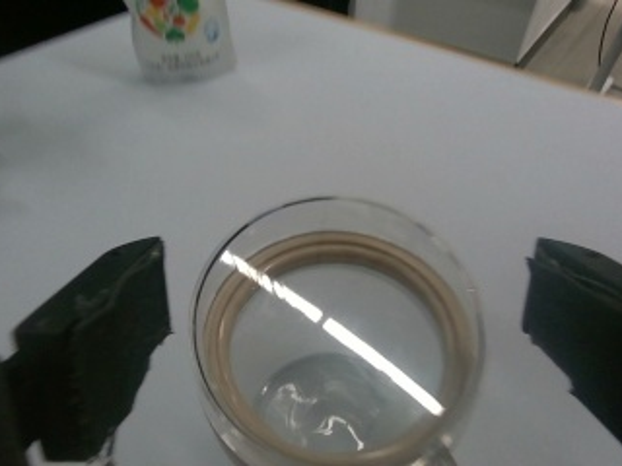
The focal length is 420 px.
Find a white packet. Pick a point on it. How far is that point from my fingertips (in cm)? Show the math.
Where the fingertips would meet: pixel (341, 257), depth ~ 11.2 cm
White packet: pixel (181, 37), depth ~ 36.3 cm
Ahead = object depth - fingertip depth = 36.3 - 11.2 = 25.1 cm
Right of the fingertips ~ -11.8 cm
Down from the fingertips ~ -17.5 cm
Straight-line distance = sqrt(ahead**2 + right**2 + down**2) = sqrt(25.1**2 + (-11.8)**2 + (-17.5)**2) = 32.8 cm
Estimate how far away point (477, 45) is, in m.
1.58
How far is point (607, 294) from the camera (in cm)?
7.3
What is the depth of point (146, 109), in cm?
37.0
